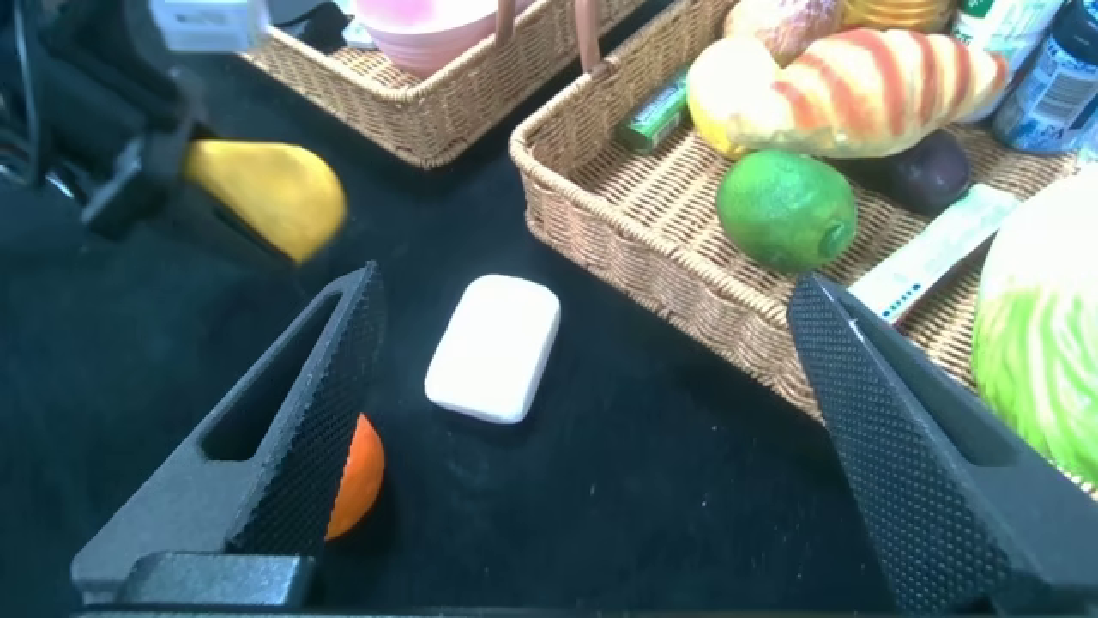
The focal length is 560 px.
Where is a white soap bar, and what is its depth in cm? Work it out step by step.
Location: (489, 359)
Opposite edges: (471, 415), (516, 278)
Span in the image = √((516 - 471)² + (415 - 278)²) = 144 px
Physical span ≈ 8.7 cm
Distance = focal length · physical span / span in the image = 560 · 8.7 / 144 = 33.8 cm
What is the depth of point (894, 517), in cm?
8.8
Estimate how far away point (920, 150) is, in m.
0.32
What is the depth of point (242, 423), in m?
0.09
